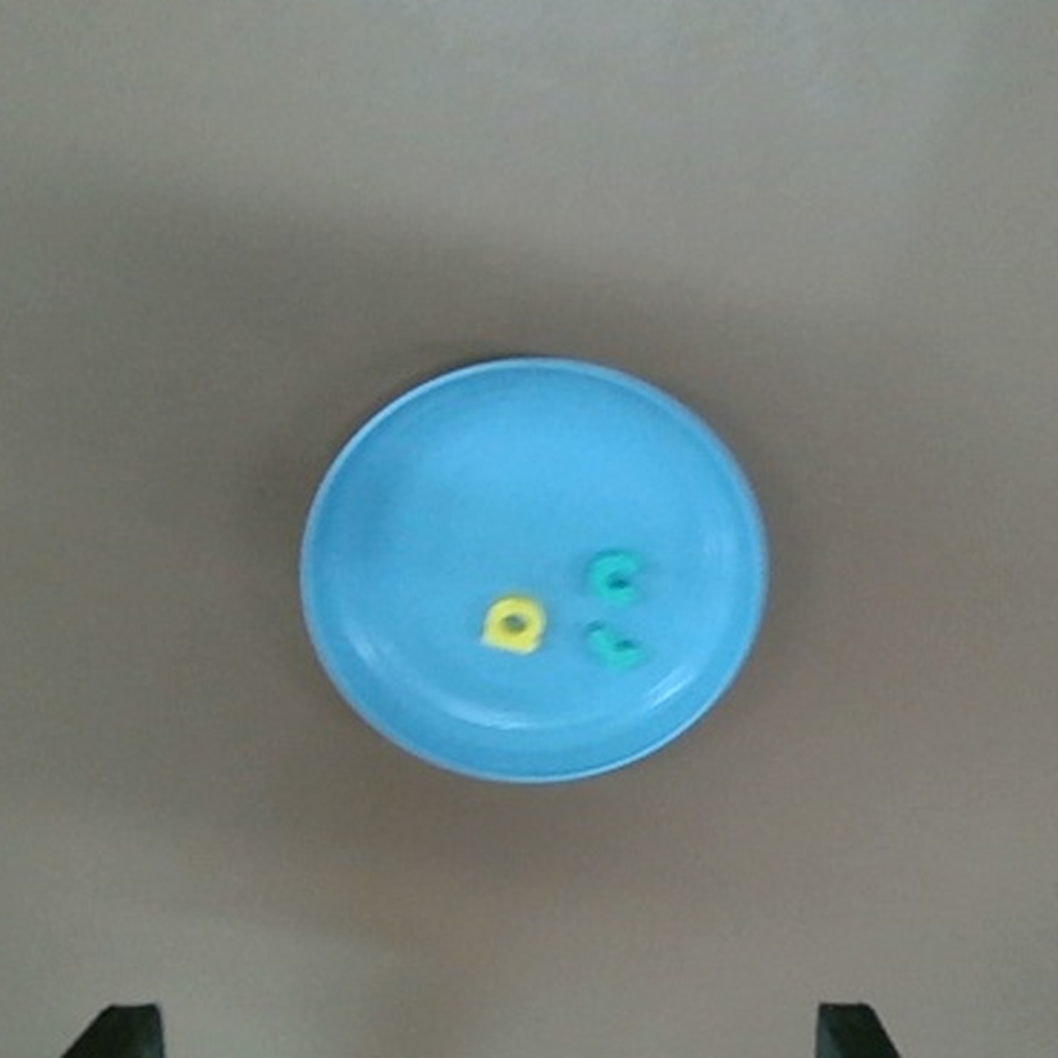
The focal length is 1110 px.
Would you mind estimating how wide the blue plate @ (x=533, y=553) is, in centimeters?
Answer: Looks like 19.9 cm.
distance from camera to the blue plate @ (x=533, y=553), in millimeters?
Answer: It's about 496 mm away.
